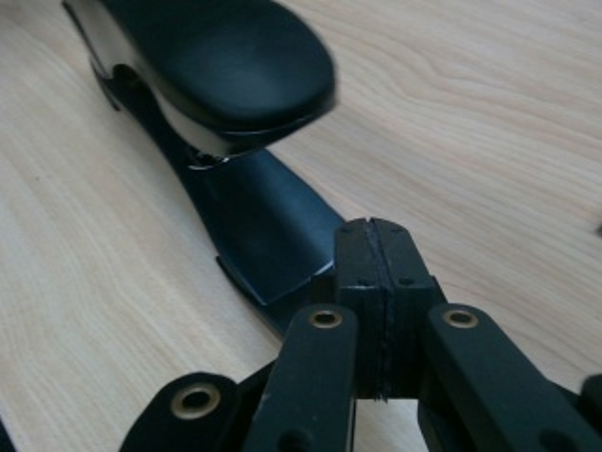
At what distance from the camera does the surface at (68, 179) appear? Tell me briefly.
It's 0.220 m away.
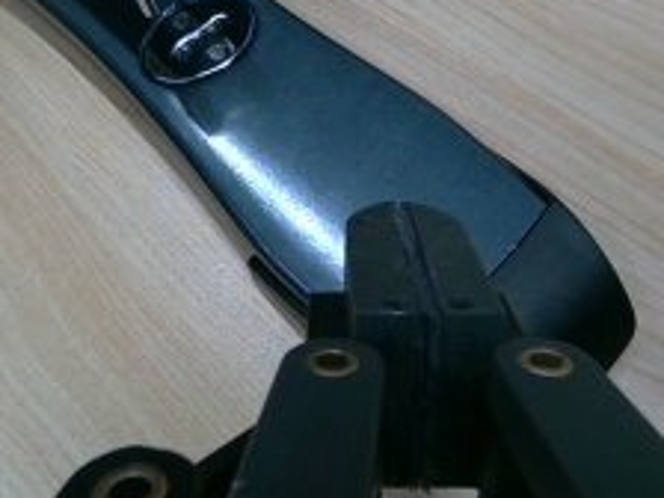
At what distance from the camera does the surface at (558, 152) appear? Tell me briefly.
It's 0.139 m away.
